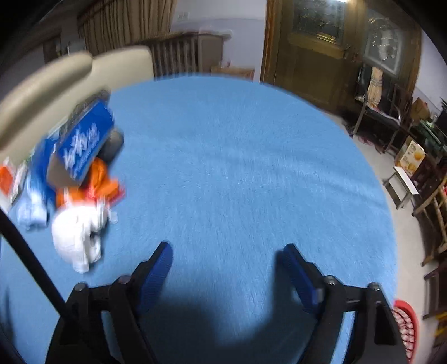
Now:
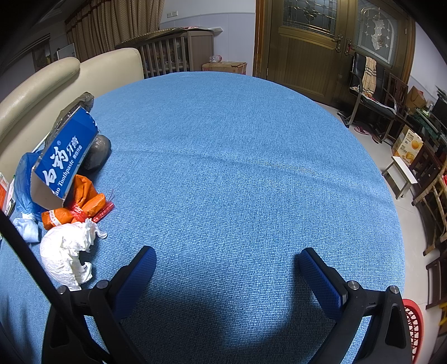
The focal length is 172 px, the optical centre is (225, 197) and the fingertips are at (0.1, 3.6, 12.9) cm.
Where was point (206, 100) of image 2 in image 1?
[215, 101]
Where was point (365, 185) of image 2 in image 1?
[360, 187]
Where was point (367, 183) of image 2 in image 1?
[362, 185]
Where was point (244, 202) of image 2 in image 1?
[247, 197]
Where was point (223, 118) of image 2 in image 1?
[230, 119]
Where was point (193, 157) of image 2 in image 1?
[201, 154]
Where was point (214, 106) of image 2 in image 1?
[221, 107]
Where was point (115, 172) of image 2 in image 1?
[127, 164]
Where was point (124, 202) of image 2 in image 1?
[135, 192]
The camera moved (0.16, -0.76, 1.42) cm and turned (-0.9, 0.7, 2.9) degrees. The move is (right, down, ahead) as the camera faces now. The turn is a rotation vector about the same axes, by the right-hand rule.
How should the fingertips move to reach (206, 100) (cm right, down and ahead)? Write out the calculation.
In image 1: (215, 101)
Lens distortion: too large to triangulate
Estimated depth ≈ 26.8 cm
Right of the camera ≈ -3.3 cm
Down from the camera ≈ -17.1 cm
From the fingertips = (right, down, depth) - fingertips = (-3.3, -17.1, 26.8) - (0.1, 3.6, 12.9) = (-3.4, -20.7, 13.9) cm
Between the fingers? no
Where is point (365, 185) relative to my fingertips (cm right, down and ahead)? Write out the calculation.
In image 1: (360, 187)
Lens distortion: too large to triangulate
Estimated depth ≈ 15.1 cm
Right of the camera ≈ 16.3 cm
Down from the camera ≈ -1.3 cm
From the fingertips = (right, down, depth) - fingertips = (16.3, -1.3, 15.1) - (0.1, 3.6, 12.9) = (16.2, -4.9, 2.2) cm
Between the fingers? no
